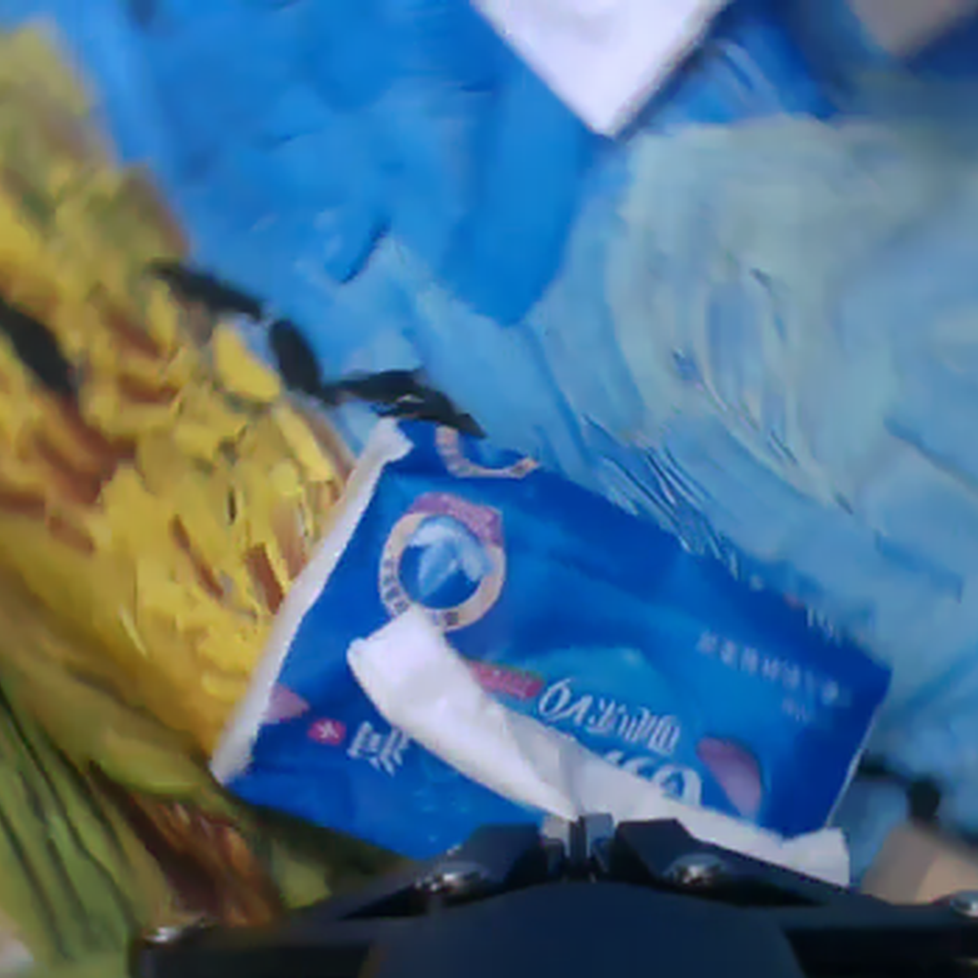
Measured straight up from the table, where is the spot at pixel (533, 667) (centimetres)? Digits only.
4.7

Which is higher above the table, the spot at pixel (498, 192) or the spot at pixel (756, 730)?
spot at pixel (756, 730)

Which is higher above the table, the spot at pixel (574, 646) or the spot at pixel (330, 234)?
spot at pixel (574, 646)

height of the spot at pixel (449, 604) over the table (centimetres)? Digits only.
4.3

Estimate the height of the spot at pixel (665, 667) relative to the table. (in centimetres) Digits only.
4.7

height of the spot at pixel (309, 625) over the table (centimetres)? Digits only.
4.0

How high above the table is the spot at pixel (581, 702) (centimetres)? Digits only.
5.0

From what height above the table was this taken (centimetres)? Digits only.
33.3

